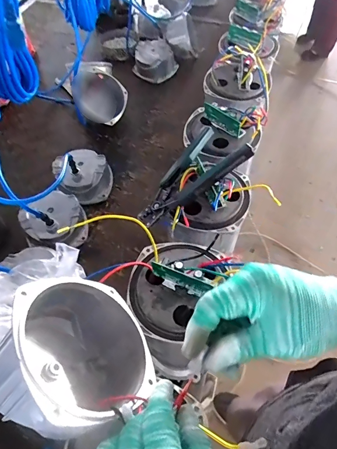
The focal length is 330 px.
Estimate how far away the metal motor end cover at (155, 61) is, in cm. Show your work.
Opposite edges: (133, 67), (178, 67)
Physical size ≈ 14.9 cm
Apparent size = 178 − 133 = 45 px
Distance = focal length × physical size / apparent size = 330 × 14.9 / 45 = 109.3 cm
